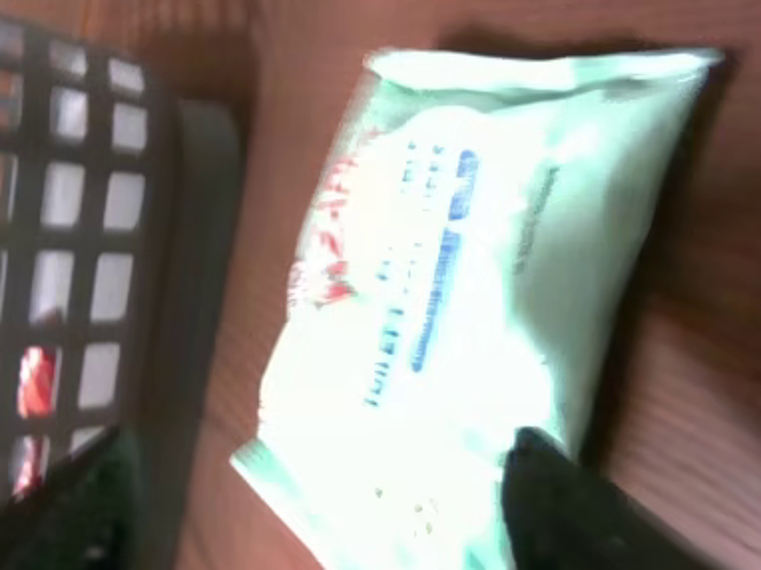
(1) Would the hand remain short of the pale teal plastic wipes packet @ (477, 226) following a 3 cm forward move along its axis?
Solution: yes
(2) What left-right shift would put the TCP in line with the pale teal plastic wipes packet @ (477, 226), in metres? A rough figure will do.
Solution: right 0.03 m
